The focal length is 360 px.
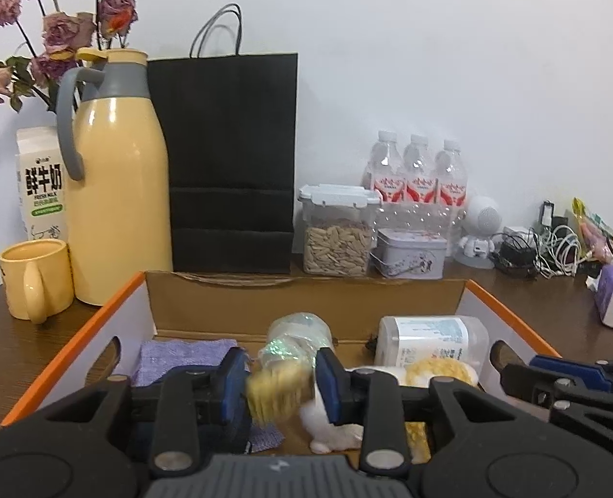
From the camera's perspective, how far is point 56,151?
1.385ft

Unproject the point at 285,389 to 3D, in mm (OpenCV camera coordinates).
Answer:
(-7, 53, 130)

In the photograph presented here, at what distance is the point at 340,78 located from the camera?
581mm

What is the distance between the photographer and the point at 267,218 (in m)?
0.520

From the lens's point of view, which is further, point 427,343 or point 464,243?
point 464,243

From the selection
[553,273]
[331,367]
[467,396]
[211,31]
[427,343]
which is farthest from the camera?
[553,273]

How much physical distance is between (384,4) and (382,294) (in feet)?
1.767

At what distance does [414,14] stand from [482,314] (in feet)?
1.828

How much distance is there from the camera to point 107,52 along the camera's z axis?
32.5 cm

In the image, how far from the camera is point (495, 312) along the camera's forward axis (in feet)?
0.941

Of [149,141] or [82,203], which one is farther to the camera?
[149,141]

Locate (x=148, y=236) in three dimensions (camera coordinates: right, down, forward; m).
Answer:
(-0.186, -0.016, 0.399)

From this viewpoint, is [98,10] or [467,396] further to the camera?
[98,10]

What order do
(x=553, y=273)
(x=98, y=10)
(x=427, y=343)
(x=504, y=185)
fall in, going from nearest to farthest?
(x=427, y=343) < (x=98, y=10) < (x=553, y=273) < (x=504, y=185)

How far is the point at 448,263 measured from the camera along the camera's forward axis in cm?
64.0

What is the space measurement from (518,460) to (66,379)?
218mm

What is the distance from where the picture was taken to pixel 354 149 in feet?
2.030

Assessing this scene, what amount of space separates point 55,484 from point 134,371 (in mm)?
259

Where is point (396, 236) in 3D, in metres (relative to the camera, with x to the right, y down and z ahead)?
(0.141, -0.020, 0.554)

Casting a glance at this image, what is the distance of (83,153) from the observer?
33.0 centimetres

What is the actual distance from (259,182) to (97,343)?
13.45 inches

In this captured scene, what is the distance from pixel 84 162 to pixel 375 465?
397mm

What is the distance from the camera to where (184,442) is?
0.062m
